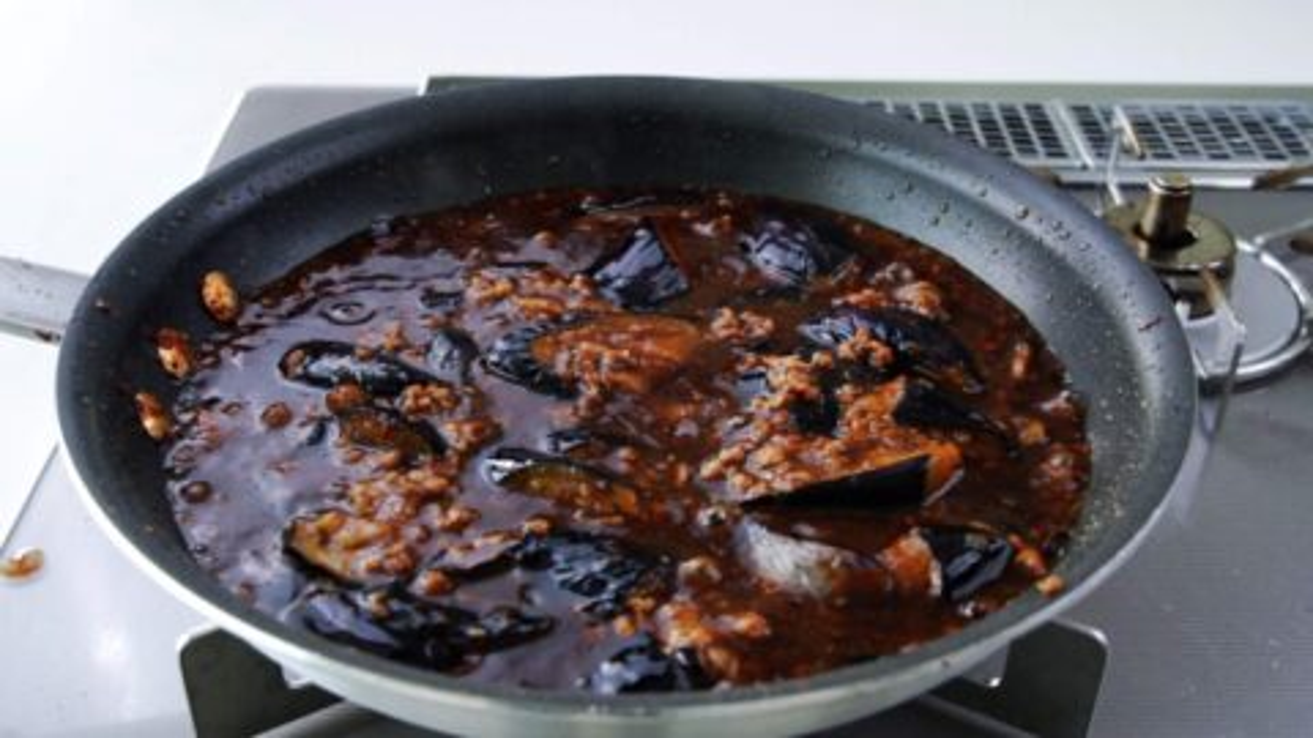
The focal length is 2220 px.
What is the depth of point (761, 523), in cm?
48.9
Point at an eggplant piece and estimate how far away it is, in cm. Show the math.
Pixel: (417, 627)
Edge pixels: (283, 616), (548, 632)
Size in the image = sqrt((548 - 283)**2 + (632 - 616)**2) = 265 px
Physical size ~ 5.5 cm
Depth = focal length * physical size / size in the image = 2220 * 5.5 / 265 = 46.1 cm
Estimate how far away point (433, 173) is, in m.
0.591
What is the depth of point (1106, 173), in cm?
68.5
